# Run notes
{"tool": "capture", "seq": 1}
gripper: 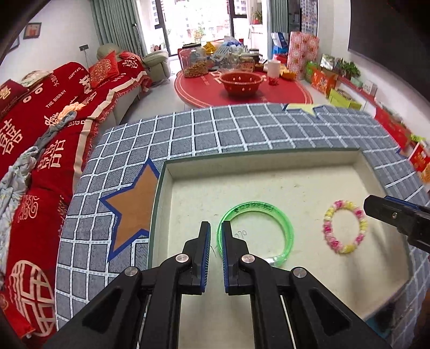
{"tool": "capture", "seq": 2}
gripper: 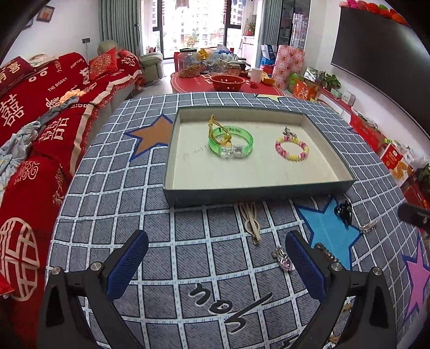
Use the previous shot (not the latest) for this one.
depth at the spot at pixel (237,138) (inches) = 10.2
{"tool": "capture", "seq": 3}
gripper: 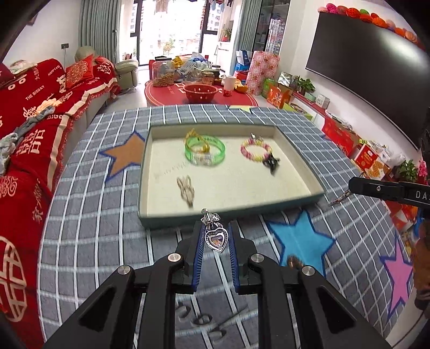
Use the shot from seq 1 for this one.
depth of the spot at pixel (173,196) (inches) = 7.8
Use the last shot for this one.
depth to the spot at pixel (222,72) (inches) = 130.0
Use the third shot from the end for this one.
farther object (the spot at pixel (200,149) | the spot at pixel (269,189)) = spot at pixel (200,149)
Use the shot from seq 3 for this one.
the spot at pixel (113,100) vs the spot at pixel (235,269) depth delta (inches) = 67.1
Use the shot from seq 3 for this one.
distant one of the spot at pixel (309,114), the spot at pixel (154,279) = spot at pixel (309,114)
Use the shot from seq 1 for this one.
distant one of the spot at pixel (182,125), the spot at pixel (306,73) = spot at pixel (306,73)
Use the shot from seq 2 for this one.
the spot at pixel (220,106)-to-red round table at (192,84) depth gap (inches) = 21.1
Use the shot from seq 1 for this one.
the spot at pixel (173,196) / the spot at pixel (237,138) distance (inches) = 5.4
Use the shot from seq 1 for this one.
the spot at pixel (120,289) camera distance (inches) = 1.9
